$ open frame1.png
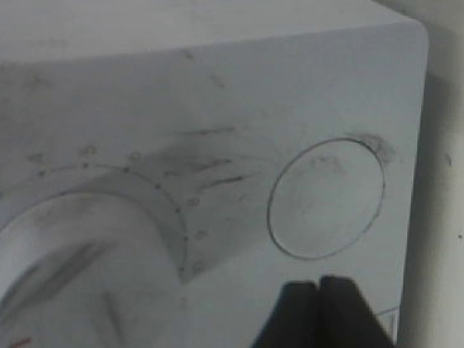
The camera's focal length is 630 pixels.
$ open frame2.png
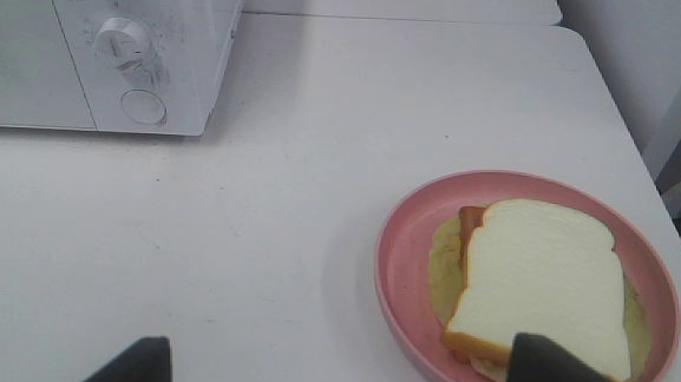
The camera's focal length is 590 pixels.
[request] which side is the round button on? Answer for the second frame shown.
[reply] left
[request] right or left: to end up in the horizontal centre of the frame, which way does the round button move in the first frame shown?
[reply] left
